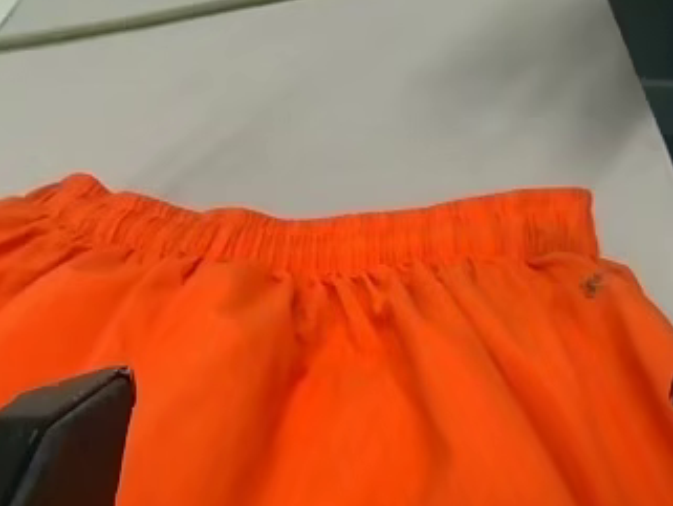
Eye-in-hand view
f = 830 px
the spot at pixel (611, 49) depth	0.430 m.
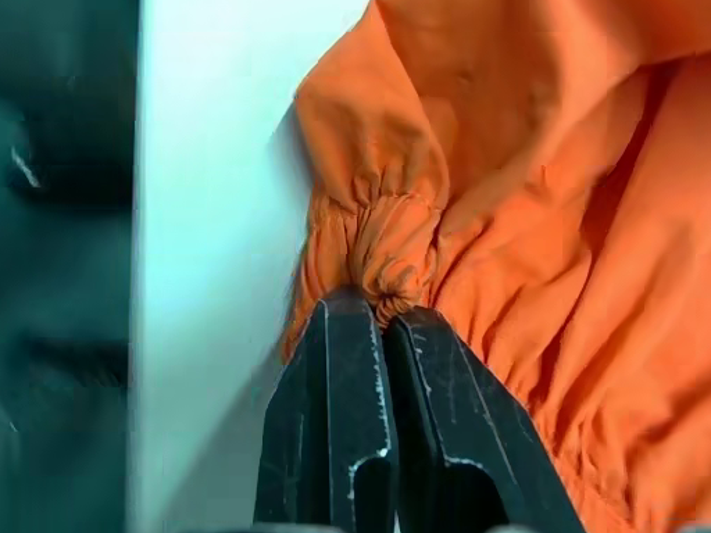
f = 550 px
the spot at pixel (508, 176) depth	0.098 m.
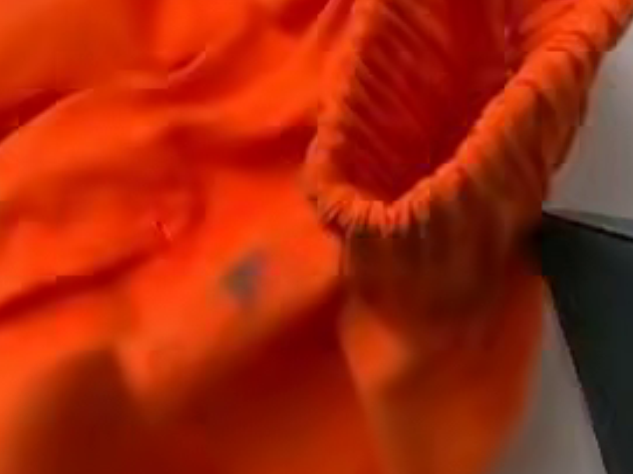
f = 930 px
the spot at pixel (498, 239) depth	0.091 m.
